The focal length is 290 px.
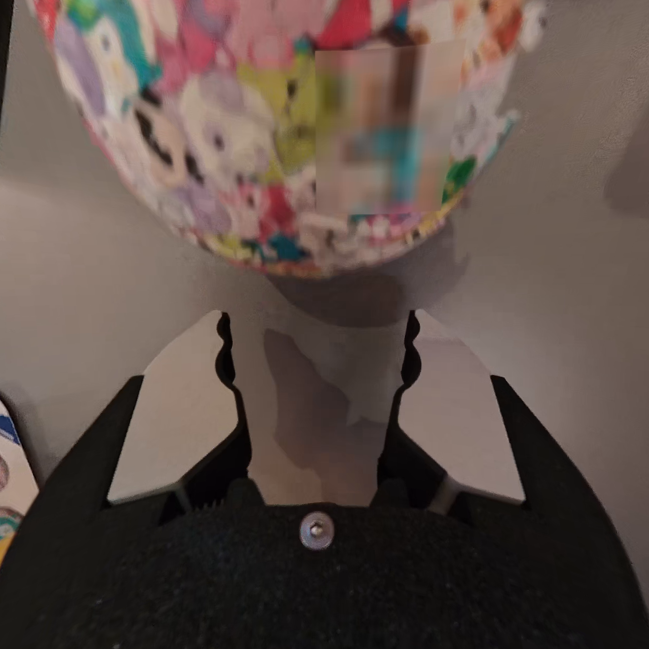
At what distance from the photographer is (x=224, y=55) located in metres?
0.045

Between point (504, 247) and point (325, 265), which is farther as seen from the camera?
point (504, 247)

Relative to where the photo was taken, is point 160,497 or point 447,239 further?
point 447,239

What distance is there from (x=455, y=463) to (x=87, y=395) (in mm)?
259

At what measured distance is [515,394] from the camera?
0.080 m

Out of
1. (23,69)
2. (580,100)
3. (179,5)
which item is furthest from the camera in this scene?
(23,69)

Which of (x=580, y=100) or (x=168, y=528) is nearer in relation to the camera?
(x=168, y=528)

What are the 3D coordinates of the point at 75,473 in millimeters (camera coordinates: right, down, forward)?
(-53, 32, 60)

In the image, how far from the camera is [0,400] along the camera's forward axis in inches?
8.93

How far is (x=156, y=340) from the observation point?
0.198 metres

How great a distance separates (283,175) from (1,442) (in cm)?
33.1

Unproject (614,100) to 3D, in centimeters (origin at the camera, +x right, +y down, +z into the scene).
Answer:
(13.4, -10.3, 13.6)

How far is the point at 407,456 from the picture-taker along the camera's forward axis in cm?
6.8

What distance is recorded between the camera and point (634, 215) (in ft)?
0.466

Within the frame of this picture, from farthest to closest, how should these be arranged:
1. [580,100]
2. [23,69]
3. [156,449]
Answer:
[23,69], [580,100], [156,449]

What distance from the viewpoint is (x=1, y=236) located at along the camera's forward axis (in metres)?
0.204

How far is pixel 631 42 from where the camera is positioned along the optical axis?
0.433ft

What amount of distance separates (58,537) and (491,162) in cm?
20.4

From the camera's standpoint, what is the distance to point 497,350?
162 mm

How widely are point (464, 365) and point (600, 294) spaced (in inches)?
4.63

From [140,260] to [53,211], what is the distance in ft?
0.230

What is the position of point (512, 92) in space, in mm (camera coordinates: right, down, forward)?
(91, -111, 142)

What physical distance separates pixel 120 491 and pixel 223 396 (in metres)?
0.029
